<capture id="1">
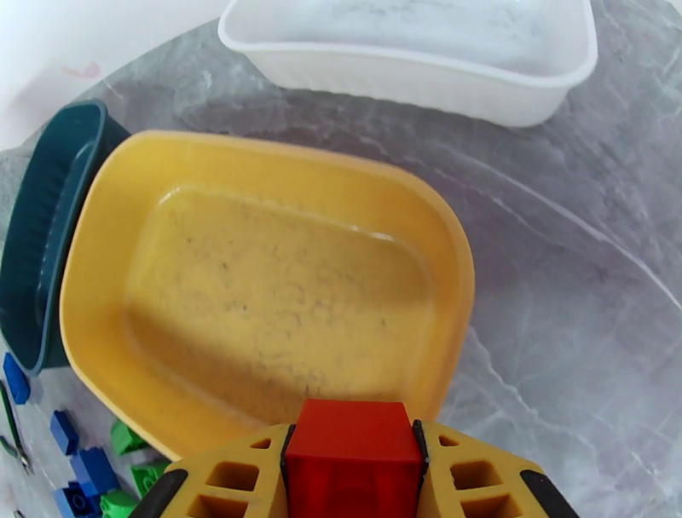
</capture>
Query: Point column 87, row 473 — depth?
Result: 19.6 cm
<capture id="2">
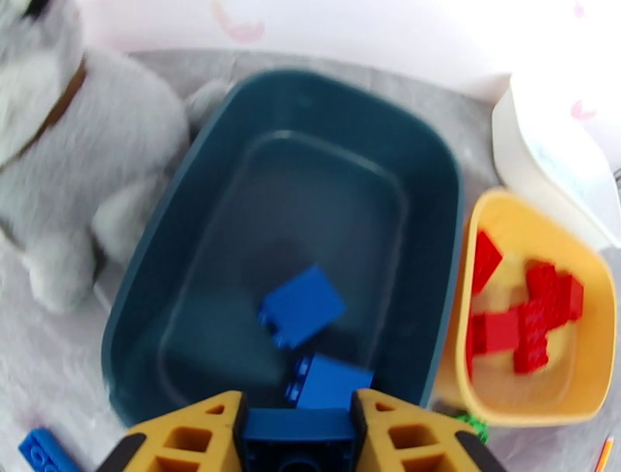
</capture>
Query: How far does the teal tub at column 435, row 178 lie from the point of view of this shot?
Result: 21.8 cm
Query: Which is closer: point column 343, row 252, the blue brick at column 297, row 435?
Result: the blue brick at column 297, row 435
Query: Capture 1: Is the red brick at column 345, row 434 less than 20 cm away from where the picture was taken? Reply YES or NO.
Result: YES
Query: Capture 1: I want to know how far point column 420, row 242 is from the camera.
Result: 18.6 cm
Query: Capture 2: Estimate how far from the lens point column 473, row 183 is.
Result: 28.3 cm
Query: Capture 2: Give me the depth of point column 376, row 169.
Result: 25.3 cm
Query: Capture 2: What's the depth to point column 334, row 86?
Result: 20.4 cm
